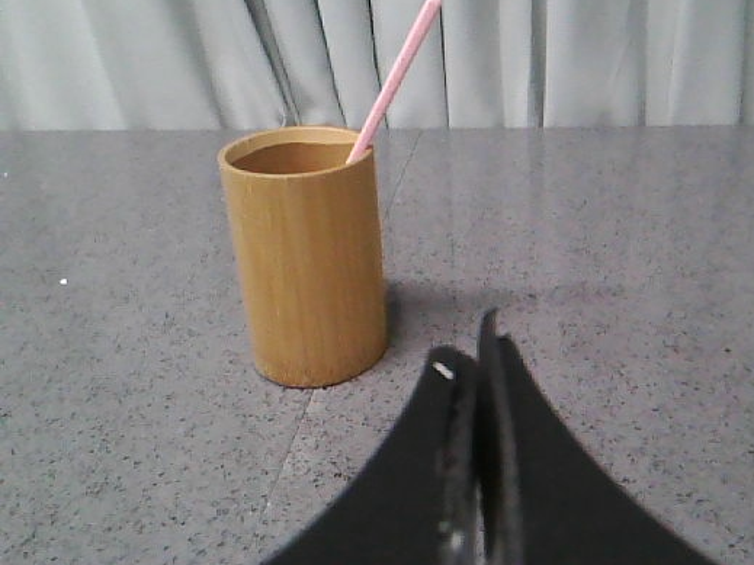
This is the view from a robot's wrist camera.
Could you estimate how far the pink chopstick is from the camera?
Roughly 14.3 in.
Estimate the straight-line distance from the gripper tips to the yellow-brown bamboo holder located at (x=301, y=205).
Roughly 10.1 in.
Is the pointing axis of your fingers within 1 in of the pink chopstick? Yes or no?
No.
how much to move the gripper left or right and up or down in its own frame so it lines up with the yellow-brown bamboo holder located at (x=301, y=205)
Left by 3.3 in; down by 2.2 in.
